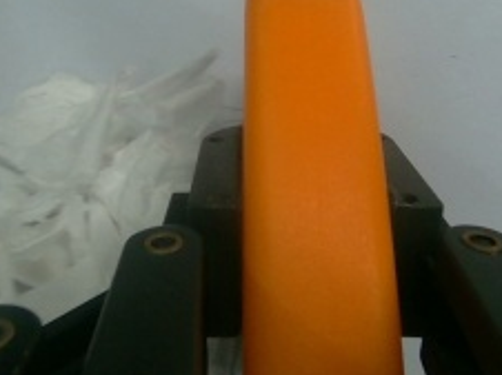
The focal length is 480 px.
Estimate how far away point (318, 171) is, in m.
0.078
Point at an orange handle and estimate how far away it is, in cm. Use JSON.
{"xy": [320, 294], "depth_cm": 6.9}
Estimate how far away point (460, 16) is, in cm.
18.3
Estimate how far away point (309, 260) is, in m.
0.071
